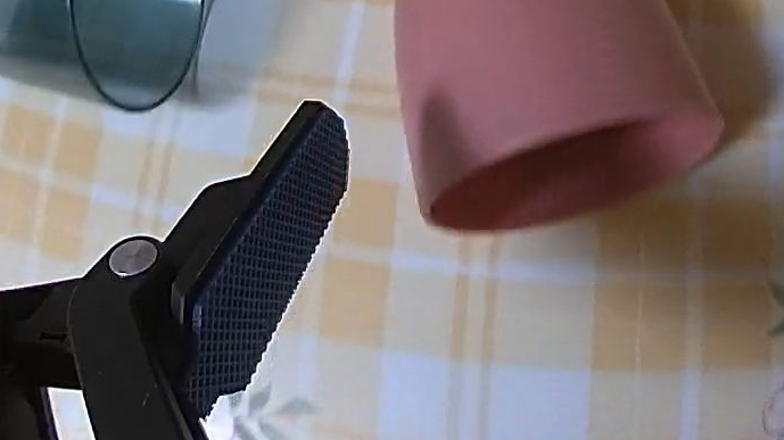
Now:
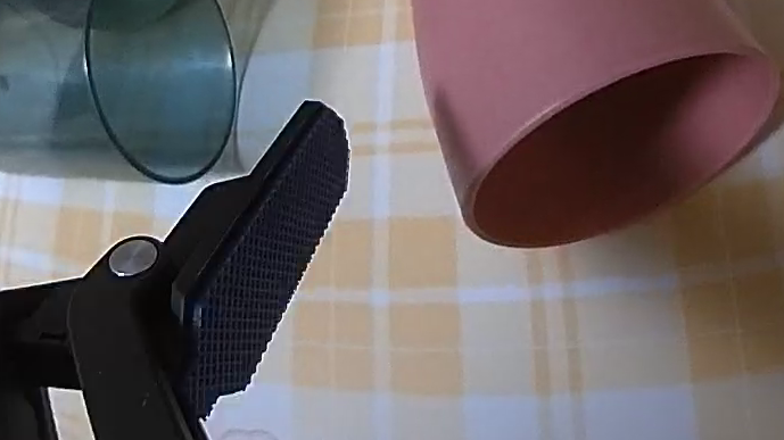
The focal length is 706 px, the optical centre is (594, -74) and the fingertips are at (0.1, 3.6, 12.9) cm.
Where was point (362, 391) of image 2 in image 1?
[290, 331]
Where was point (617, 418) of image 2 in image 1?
[519, 392]
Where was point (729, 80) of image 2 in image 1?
[678, 120]
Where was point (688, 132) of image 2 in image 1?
[633, 158]
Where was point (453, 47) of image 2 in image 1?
[432, 45]
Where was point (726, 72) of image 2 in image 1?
[677, 115]
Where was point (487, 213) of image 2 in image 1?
[441, 204]
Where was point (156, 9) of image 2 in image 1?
out of view
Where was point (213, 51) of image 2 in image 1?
out of view
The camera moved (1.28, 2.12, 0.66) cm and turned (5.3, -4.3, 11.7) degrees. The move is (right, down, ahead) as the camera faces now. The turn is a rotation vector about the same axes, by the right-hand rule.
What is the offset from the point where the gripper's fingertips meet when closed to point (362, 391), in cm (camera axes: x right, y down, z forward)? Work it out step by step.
In image 1: (290, 331)
Lens distortion: too large to triangulate
Depth by eye ≈ 14.6 cm
Right of the camera ≈ -6.0 cm
Down from the camera ≈ 12.0 cm
Offset = (right, down, depth) - fingertips = (-6.0, 12.0, 14.6) - (0.1, 3.6, 12.9) = (-6.1, 8.4, 1.7) cm
Between the fingers? no
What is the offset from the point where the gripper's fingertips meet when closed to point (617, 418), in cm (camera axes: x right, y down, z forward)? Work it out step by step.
In image 1: (519, 392)
Lens distortion: too large to triangulate
Depth by eye ≈ 13.8 cm
Right of the camera ≈ 0.5 cm
Down from the camera ≈ 11.7 cm
Offset = (right, down, depth) - fingertips = (0.5, 11.7, 13.8) - (0.1, 3.6, 12.9) = (0.4, 8.1, 0.9) cm
Between the fingers? no
